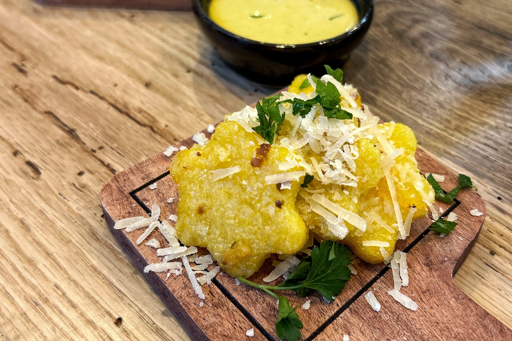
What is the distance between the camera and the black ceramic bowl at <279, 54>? 445 millimetres
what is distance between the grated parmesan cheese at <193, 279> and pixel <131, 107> 142 millimetres
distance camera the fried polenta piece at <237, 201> 352 millimetres
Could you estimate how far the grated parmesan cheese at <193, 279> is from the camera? 357 millimetres
